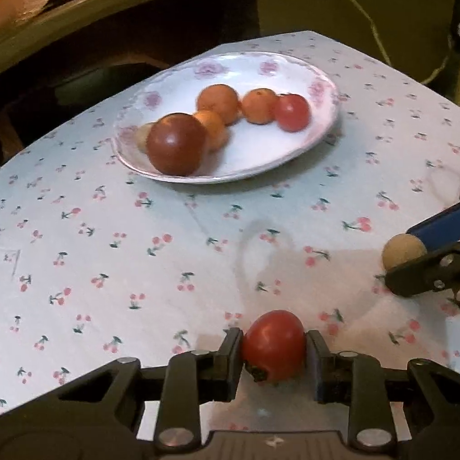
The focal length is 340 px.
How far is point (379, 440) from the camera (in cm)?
5.9
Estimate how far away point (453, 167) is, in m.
0.225
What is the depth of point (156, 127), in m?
0.190
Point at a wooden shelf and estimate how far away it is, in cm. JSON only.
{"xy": [45, 31], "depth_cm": 21.0}
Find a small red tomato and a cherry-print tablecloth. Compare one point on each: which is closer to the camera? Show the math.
Small red tomato: pixel (274, 345), depth ≈ 13.4 cm
Cherry-print tablecloth: pixel (135, 253), depth ≈ 20.6 cm
Depths: 13.4 < 20.6
Closer: small red tomato
